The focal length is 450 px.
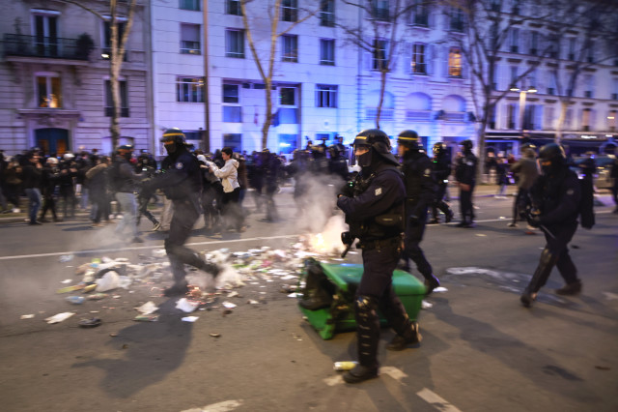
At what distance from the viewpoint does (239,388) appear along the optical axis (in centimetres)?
332

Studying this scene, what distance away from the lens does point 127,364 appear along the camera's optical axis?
3691 mm

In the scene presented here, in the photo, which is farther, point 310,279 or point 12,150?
point 12,150

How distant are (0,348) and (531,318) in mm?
5153

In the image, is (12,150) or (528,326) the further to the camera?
(12,150)

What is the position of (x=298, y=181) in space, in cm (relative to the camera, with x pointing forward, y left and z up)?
(1133, 26, 62)

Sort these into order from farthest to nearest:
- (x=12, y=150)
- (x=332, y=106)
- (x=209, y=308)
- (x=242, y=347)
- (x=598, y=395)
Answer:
(x=332, y=106) → (x=12, y=150) → (x=209, y=308) → (x=242, y=347) → (x=598, y=395)

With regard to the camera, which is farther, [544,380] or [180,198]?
[180,198]

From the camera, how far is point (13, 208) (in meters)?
12.9

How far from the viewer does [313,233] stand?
9383mm

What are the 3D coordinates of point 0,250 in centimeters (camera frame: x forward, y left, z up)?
(776, 533, -78)

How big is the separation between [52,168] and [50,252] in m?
5.30

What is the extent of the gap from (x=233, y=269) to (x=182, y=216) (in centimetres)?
134

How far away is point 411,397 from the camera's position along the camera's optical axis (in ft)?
10.6

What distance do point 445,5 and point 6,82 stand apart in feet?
80.2

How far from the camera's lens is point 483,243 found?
865 cm

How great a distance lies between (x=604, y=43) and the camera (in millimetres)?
27750

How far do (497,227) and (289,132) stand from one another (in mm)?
20505

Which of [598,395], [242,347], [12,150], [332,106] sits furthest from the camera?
[332,106]

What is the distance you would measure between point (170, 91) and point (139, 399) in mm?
24992

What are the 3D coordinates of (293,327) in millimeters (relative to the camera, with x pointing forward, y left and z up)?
(4469, 159, -1207)

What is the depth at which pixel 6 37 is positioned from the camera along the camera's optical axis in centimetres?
2244

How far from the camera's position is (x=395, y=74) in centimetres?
3164
